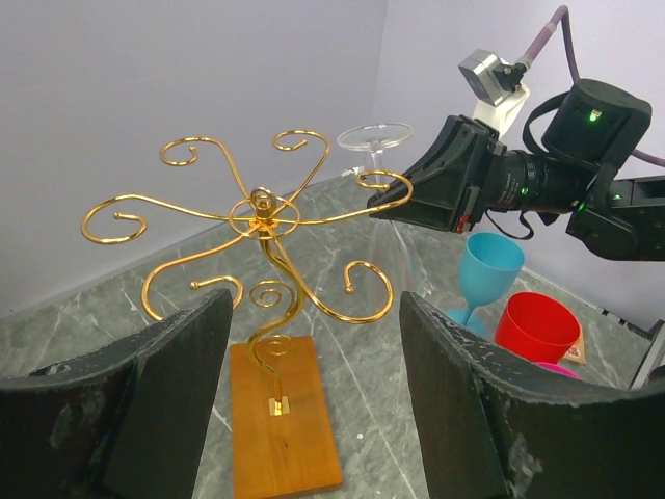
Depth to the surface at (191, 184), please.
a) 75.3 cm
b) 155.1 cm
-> a
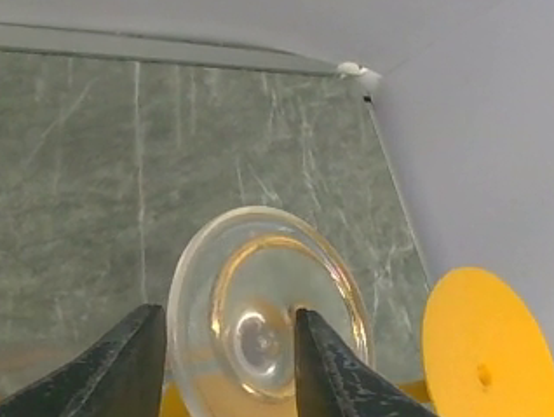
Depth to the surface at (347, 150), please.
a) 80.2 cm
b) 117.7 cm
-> a
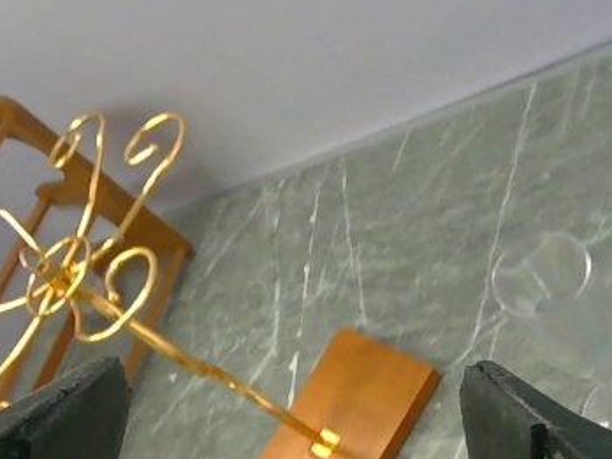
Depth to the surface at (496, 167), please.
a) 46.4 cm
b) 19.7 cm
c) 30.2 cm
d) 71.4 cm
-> d
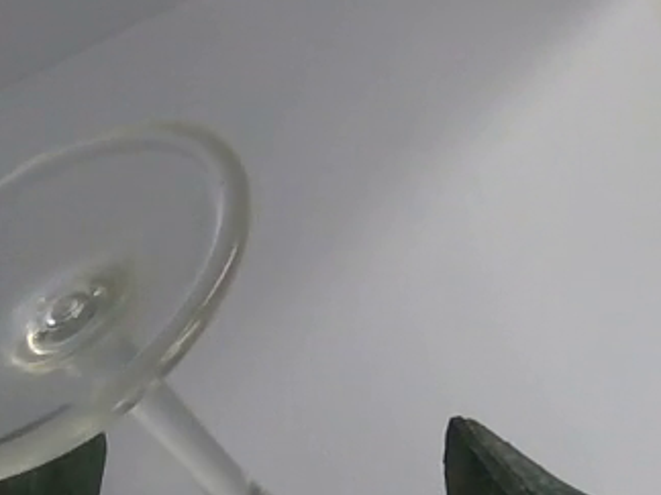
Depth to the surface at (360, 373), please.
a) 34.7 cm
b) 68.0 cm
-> b
